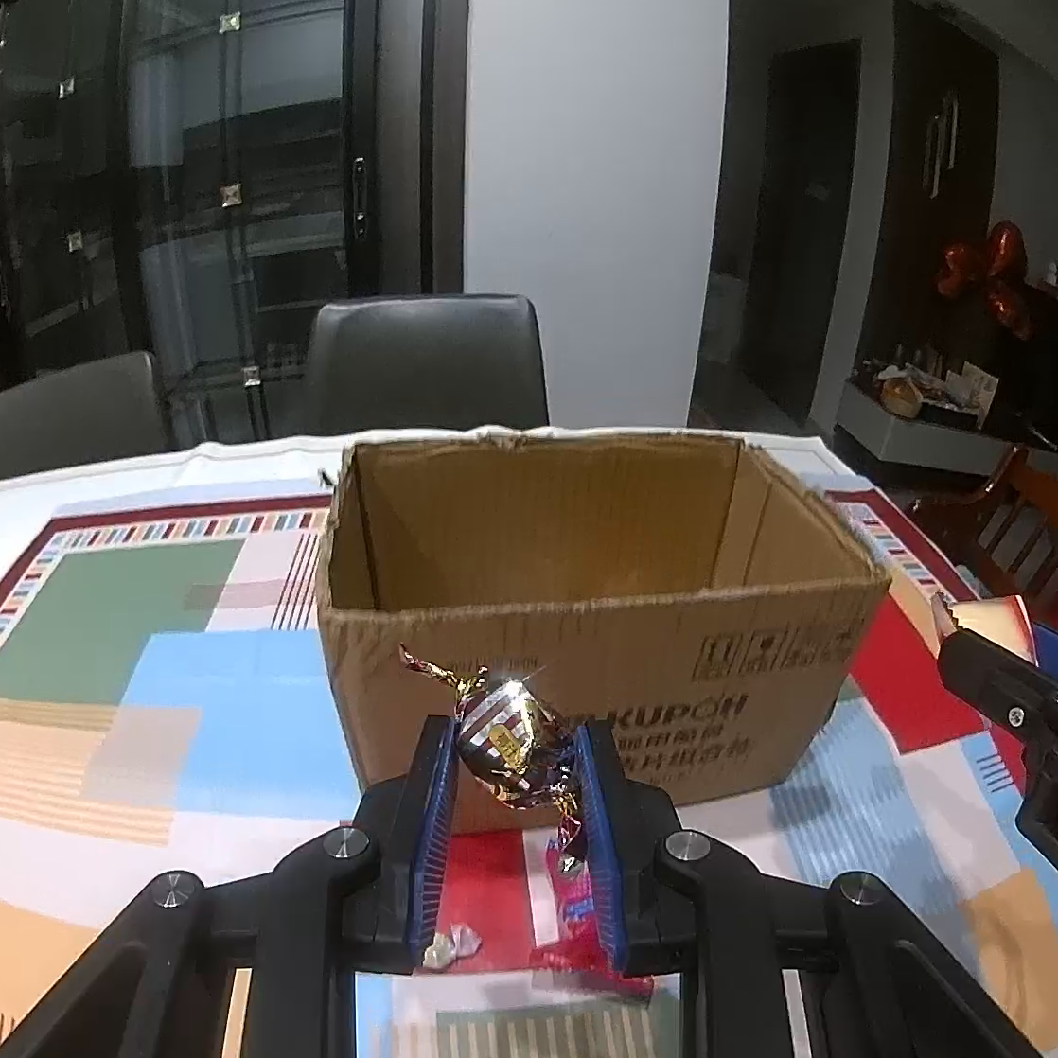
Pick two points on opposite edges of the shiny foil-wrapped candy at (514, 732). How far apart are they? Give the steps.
Physical size ≈ 2.1 cm
Edge pixels: (471, 773), (545, 704)
Size in the image = √((545 - 471)² + (773 - 704)²) = 101 px
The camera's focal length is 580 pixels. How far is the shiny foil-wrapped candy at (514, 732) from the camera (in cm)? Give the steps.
Depth = focal length · physical size / size in the image = 580 · 2.1 / 101 = 12.1 cm
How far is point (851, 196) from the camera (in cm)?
184.7
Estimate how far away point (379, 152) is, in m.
1.05
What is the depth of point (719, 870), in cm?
6.8
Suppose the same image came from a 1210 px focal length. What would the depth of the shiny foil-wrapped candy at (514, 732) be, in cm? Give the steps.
Depth = focal length · physical size / size in the image = 1210 · 2.1 / 101 = 25.2 cm
